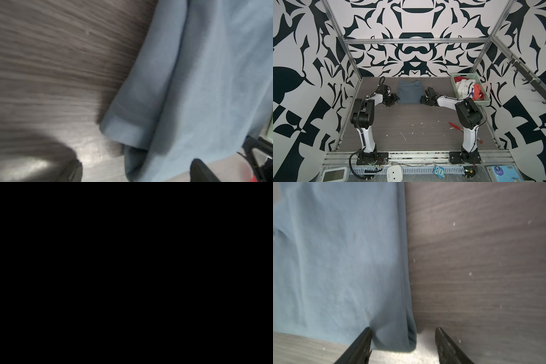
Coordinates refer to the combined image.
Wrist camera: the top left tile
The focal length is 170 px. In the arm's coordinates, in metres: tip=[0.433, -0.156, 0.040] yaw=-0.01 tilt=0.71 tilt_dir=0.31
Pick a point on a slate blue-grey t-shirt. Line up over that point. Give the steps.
Slate blue-grey t-shirt: at (211, 48)
Where the gripper would land: (111, 150)
Offset right in the picture: about 0.053 m
Offset up in the picture: about 0.063 m
Picture right, in the arm's axes = (cos(yaw), sin(yaw)) = (cos(-0.01), sin(-0.01)) = (1.000, -0.010)
Picture up, in the arm's axes = (-sin(yaw), cos(yaw)) = (0.010, 1.000)
Move = offset right * picture right + offset up * picture up = 0.053 * (1.000, -0.010) + 0.063 * (0.010, 1.000) = (0.054, 0.062) m
Goal = tip + move = (0.433, -0.156) + (0.054, 0.062) = (0.487, -0.094) m
Length of the move = sqrt(0.054^2 + 0.062^2) = 0.082 m
Lined up before the move (within 0.02 m)? 0.082 >= 0.02, so no
